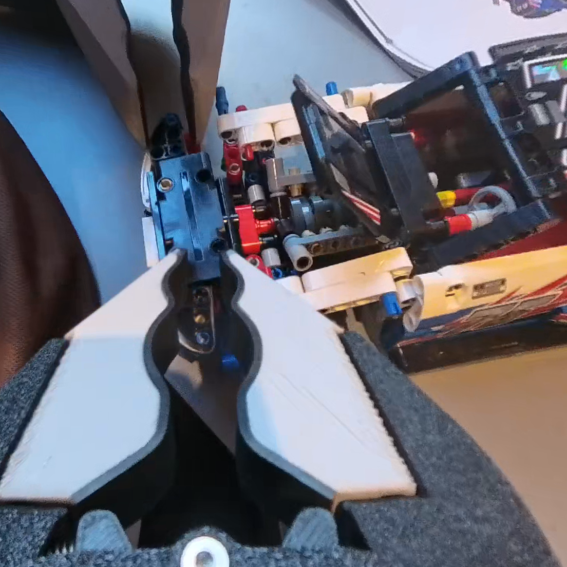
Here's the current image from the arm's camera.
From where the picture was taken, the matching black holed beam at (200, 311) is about 150 mm away.
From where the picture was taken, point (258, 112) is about 184 mm away.
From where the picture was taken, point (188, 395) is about 175 mm away.
